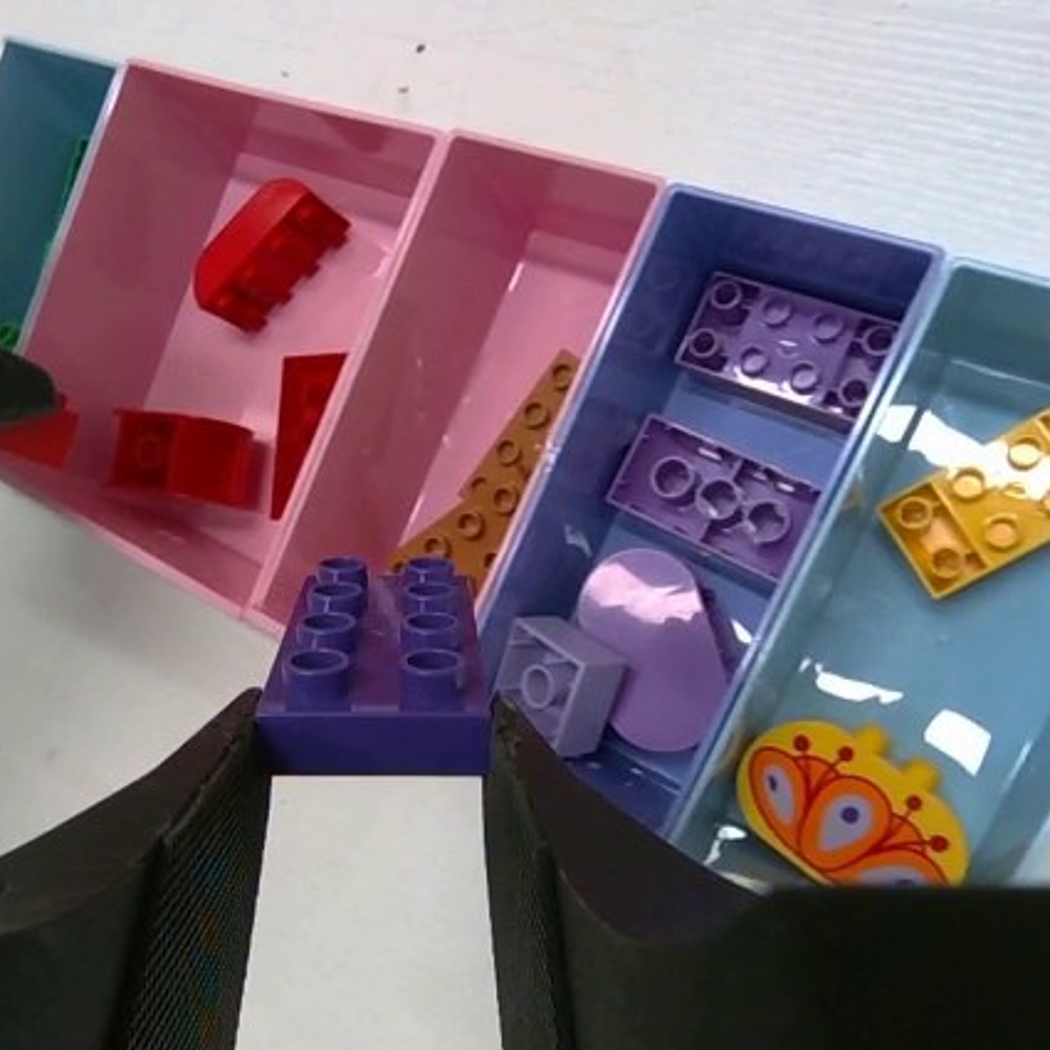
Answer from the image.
Suppose the purple brick seen at (683,483) stays put and the red lego brick seen at (273,245) is blown away from it. Would the red lego brick seen at (273,245) drift to the right in the photo?
no

For someone facing the camera, would it be right to tell them the purple brick seen at (683,483) is on their left compared to the red lego brick seen at (273,245)?
yes

